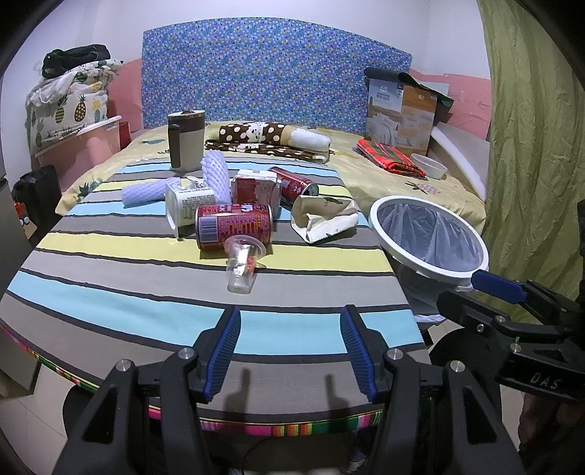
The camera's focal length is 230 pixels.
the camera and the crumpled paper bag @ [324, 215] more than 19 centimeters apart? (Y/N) Y.
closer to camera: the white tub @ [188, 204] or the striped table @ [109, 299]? The striped table.
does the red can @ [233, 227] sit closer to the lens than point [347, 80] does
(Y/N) Y.
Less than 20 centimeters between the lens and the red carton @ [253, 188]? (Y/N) N.
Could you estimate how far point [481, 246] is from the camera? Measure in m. 0.302 meters.
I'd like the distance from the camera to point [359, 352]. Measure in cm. 8.2 centimeters.
